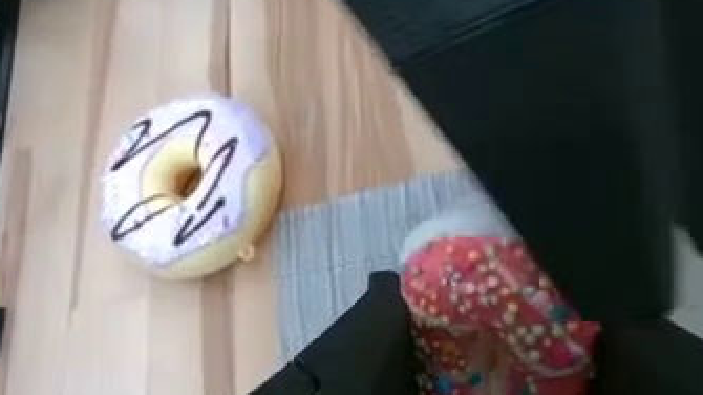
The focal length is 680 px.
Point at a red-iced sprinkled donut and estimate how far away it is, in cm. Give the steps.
Pixel: (496, 356)
Edges: (420, 394), (585, 388)
Span in pixels = √((585 - 420)² + (394 - 388)²) = 165 px
True span ≈ 2.2 cm
Distance from the camera = focal length × true span / span in pixels = 680 × 2.2 / 165 = 9.1 cm
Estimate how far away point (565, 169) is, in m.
0.069
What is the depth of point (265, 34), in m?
0.341
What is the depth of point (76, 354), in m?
0.307
